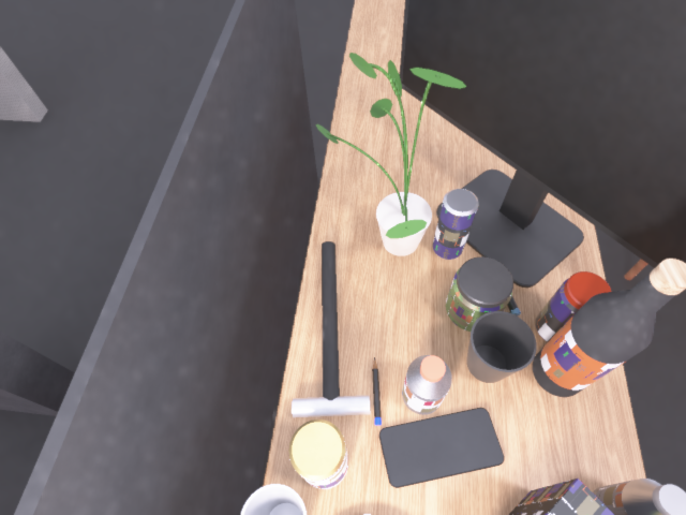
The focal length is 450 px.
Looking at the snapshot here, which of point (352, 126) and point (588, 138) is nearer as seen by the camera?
point (588, 138)

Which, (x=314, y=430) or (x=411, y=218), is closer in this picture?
(x=314, y=430)

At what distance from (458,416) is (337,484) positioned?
19.2 cm

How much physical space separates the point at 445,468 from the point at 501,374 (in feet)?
0.480

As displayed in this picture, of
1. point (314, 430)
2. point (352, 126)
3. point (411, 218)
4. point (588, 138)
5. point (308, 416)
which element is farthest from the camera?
point (352, 126)

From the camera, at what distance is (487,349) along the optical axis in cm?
69.6

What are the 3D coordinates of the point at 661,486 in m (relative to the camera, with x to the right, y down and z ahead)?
(0.332, 0.239, 0.472)

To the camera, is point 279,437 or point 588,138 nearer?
point 588,138

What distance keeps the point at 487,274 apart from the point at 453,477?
0.928ft

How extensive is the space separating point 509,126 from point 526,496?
1.684 ft

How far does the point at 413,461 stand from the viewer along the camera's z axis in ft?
2.015

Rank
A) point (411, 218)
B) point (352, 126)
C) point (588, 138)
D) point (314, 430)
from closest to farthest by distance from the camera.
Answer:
point (314, 430) < point (588, 138) < point (411, 218) < point (352, 126)

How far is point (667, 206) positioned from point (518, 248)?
253 mm

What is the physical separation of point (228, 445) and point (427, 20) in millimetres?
979

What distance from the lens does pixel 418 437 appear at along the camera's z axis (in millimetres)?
630

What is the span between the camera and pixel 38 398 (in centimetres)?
136.3

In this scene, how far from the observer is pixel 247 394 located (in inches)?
46.96

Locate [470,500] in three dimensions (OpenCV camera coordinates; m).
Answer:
(0.167, 0.319, 0.595)

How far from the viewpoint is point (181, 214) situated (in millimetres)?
734

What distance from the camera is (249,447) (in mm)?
1257

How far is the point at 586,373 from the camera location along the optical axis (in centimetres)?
56.9

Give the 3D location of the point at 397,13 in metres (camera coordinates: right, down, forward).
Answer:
(0.141, -0.636, 1.180)

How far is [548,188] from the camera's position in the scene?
686 millimetres
